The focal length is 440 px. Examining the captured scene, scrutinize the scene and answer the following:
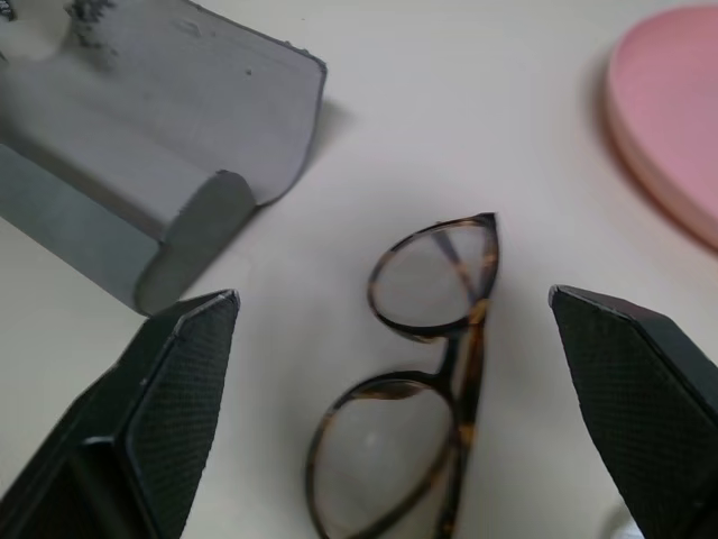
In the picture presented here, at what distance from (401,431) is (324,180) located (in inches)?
4.08

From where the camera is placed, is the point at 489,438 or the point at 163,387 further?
the point at 489,438

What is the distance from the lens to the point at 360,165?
19.0 centimetres

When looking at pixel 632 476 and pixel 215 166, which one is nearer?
pixel 632 476

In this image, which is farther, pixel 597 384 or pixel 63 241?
pixel 63 241

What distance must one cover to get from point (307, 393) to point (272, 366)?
0.015 metres

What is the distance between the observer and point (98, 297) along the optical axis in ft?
0.496

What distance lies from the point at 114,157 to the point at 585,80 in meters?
0.232

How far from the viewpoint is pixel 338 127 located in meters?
0.201

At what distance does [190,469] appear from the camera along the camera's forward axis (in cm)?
7.2

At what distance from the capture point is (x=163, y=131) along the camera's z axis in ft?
0.638

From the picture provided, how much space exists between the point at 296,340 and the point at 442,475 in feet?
0.200

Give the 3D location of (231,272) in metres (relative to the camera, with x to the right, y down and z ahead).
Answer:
(-0.044, 0.001, 0.161)

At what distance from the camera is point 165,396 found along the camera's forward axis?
6.5cm

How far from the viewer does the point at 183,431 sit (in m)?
0.070

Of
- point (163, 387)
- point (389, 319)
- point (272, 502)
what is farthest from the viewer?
point (389, 319)

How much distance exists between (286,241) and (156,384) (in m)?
0.110

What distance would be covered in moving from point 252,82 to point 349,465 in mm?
155

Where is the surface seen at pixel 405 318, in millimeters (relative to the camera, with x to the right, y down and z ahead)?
(18, 17, 155)

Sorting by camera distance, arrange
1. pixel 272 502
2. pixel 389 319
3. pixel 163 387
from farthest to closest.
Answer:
pixel 389 319 → pixel 272 502 → pixel 163 387

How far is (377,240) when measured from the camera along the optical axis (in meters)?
0.171

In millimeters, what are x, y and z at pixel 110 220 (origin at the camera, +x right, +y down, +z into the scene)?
(-77, -15, 139)

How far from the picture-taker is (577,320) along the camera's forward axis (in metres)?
0.090
